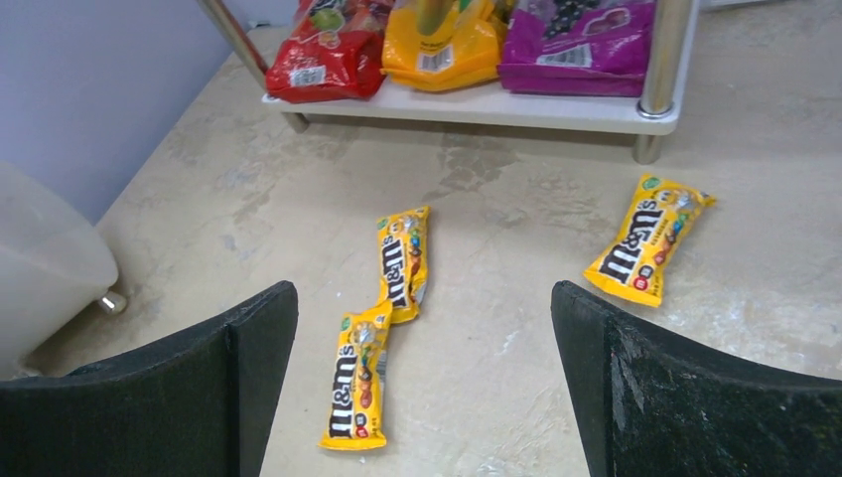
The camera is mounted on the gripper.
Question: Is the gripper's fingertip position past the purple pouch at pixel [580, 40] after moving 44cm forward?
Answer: Yes

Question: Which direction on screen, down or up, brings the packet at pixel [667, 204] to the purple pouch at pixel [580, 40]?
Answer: Up

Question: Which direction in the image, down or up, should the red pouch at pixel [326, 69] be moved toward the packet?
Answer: Down

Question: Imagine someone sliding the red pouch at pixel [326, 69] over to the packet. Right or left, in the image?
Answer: Right

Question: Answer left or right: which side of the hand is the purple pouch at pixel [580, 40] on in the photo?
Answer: Right

